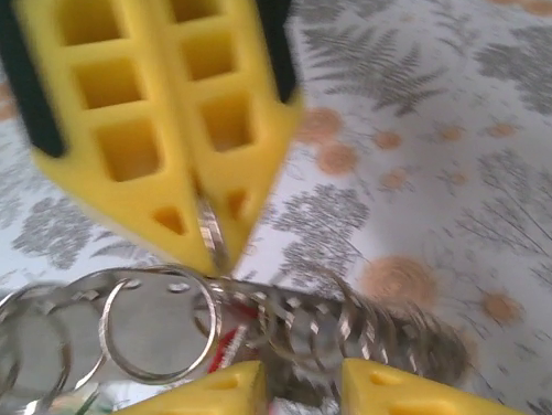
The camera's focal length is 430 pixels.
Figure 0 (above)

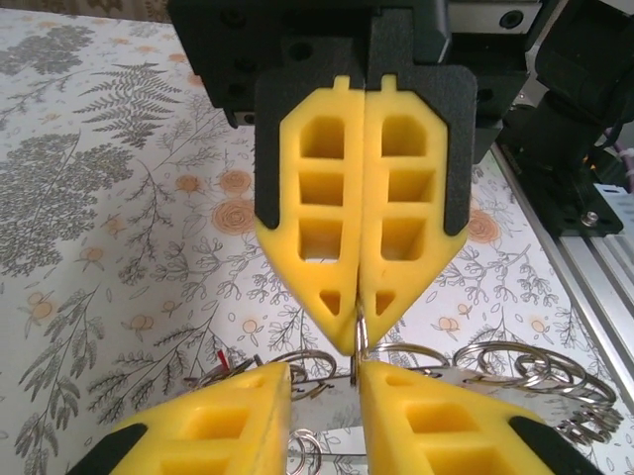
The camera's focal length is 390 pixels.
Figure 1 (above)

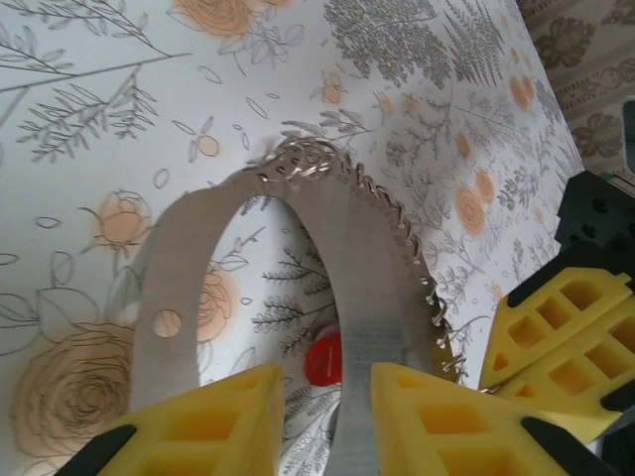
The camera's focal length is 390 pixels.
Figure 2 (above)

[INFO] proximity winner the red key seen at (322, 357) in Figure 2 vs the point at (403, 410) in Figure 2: the point at (403, 410) in Figure 2
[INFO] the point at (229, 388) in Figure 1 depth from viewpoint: 3.0 inches
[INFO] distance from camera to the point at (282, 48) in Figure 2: 7.9 inches
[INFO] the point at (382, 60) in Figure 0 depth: 14.4 inches
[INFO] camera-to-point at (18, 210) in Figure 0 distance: 13.2 inches
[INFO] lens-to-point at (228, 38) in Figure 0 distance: 3.2 inches
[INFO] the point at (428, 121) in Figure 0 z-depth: 12.2 inches
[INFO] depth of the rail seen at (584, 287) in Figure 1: 11.9 inches
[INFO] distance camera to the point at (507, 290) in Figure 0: 8.8 inches
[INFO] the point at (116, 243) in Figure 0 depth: 11.6 inches
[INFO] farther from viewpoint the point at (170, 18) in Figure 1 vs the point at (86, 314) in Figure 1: the point at (86, 314) in Figure 1
